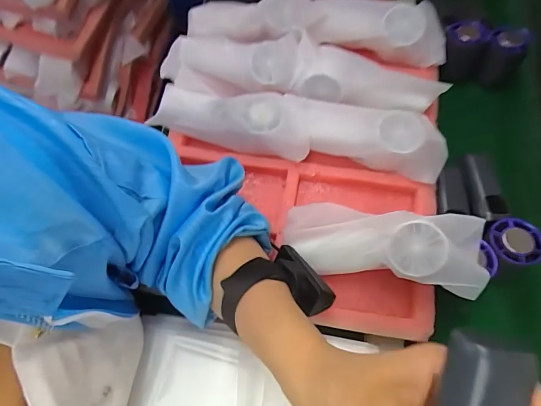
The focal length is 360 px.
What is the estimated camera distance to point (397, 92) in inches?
16.75

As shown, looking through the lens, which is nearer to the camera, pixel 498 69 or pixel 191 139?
pixel 191 139

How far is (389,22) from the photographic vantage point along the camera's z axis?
0.474 m

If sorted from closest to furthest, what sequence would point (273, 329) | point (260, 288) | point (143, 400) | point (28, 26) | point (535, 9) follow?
point (273, 329), point (260, 288), point (143, 400), point (28, 26), point (535, 9)

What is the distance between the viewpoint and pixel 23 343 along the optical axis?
218 mm

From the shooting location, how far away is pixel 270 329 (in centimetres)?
26.0

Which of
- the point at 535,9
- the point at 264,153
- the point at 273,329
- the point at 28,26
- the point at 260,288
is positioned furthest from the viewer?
the point at 535,9

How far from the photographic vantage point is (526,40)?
470 mm

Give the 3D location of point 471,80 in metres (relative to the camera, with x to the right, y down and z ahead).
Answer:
(0.293, -0.178, 0.517)

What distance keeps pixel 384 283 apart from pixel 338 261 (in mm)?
59

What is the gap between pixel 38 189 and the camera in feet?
0.662

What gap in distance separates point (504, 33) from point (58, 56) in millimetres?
675

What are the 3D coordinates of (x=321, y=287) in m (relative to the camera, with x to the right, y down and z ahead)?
(0.046, 0.077, 0.322)

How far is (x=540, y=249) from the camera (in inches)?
14.43

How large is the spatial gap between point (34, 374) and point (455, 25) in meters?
0.594

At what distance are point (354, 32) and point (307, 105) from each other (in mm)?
131

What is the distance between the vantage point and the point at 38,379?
216mm

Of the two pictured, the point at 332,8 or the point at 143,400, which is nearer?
the point at 143,400

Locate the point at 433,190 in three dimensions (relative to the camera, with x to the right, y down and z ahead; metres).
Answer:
(0.191, -0.014, 0.417)

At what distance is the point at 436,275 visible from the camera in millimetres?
333

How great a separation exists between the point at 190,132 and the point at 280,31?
0.176 metres

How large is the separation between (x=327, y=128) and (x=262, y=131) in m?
0.076

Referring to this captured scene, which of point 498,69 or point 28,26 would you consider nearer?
point 498,69
